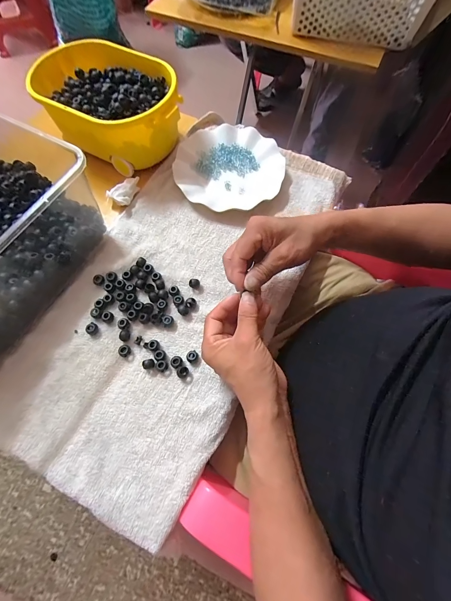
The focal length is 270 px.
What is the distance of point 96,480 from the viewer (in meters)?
0.309

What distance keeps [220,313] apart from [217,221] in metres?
0.184

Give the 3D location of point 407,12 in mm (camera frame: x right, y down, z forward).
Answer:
(379, -601, 565)

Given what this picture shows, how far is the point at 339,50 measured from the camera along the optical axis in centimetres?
63.4

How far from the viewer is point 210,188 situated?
0.463 meters

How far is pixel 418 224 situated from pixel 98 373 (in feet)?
1.511

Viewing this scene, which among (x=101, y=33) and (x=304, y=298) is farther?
(x=101, y=33)

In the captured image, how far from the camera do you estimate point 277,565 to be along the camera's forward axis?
230 millimetres

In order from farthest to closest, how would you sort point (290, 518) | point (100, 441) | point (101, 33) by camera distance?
point (101, 33) > point (100, 441) > point (290, 518)

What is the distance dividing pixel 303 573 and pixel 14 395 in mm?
372

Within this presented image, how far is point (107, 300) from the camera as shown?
0.382 metres

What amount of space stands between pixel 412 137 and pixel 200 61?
1152mm

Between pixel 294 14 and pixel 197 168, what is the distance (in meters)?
0.480

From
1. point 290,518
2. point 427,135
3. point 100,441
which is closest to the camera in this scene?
point 290,518

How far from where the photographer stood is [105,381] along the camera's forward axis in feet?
1.153

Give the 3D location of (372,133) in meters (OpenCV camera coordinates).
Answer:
(0.574, -0.652, 1.060)

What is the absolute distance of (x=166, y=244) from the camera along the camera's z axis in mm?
426

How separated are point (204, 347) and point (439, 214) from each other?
0.342 meters

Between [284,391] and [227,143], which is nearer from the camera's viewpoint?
[284,391]

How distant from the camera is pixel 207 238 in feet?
1.408

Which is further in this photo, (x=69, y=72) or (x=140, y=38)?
(x=140, y=38)

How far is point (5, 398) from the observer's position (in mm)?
344

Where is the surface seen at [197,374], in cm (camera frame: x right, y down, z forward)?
(-3.6, 9.6, 35.4)
